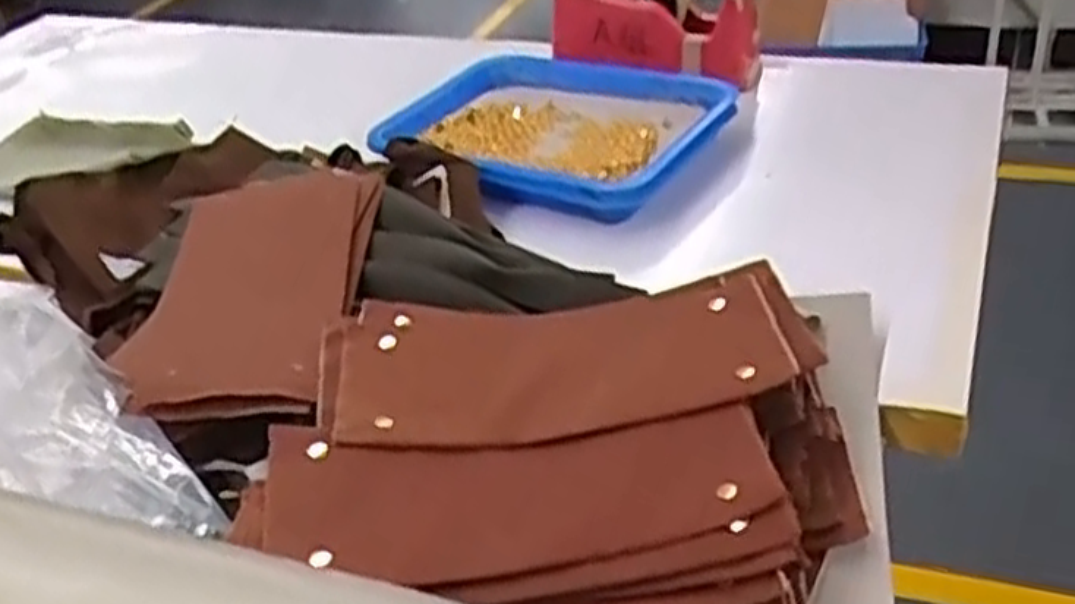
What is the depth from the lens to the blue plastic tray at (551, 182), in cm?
102.0
